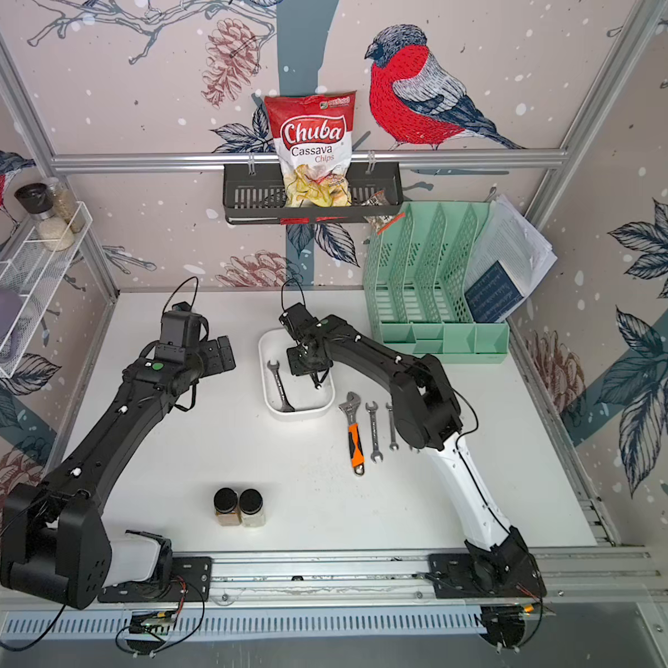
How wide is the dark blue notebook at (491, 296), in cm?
12.5
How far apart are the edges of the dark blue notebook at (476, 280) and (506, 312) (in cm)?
11.9
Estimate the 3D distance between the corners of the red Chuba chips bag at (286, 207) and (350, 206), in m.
0.143
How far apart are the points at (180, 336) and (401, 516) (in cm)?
58.4
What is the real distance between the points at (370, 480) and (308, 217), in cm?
59.8
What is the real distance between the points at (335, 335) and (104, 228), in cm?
74.9
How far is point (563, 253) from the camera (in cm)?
98.3
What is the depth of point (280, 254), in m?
1.210
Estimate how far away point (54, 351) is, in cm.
100.4
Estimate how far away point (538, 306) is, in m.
1.099
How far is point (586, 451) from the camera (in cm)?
92.8
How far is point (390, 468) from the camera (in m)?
0.885
